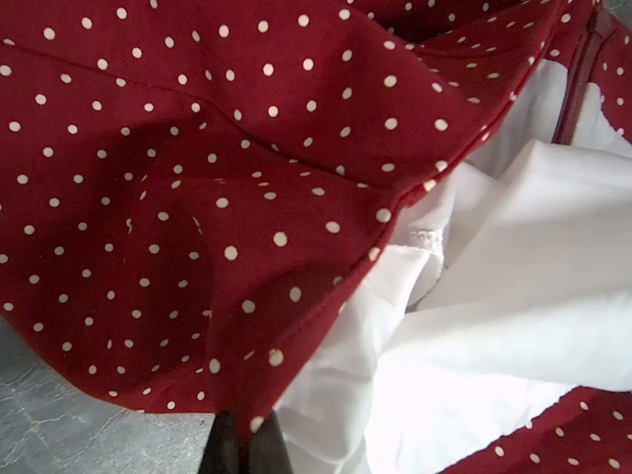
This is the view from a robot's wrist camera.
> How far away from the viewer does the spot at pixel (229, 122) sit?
15 cm
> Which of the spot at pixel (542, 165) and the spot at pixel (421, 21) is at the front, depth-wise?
the spot at pixel (542, 165)
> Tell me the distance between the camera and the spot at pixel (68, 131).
13 cm
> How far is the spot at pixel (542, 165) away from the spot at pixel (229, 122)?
11 cm
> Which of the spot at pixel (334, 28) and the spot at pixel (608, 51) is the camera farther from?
the spot at pixel (608, 51)
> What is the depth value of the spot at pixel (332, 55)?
14 cm
